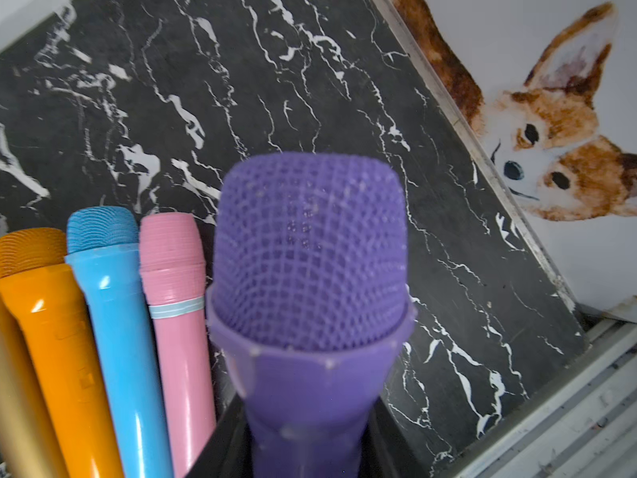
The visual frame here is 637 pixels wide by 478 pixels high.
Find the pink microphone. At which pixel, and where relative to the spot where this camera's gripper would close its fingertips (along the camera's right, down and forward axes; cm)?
(178,314), offset (-9.6, -0.2, 9.0)

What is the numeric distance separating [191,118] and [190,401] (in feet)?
0.700

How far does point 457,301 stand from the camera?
0.792 ft

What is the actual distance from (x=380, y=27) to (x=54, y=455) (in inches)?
16.42

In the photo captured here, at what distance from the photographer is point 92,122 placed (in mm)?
225

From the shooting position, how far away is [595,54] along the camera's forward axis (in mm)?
188

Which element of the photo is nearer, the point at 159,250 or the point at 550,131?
the point at 159,250

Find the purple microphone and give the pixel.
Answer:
[310, 257]

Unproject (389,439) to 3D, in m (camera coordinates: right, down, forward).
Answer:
(0.018, 0.048, 0.069)

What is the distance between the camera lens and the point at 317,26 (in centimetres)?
24.8

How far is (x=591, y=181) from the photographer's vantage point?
230 millimetres

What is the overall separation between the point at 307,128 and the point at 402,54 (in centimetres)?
11.2

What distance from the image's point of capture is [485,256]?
247 mm

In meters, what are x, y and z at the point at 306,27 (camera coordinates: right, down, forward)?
(-0.011, -0.181, 0.247)

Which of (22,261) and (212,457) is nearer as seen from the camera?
(212,457)

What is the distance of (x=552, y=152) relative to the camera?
243 millimetres

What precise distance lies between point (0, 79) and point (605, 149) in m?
0.495

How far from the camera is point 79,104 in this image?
225 mm

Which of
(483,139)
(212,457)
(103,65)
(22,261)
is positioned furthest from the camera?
(483,139)
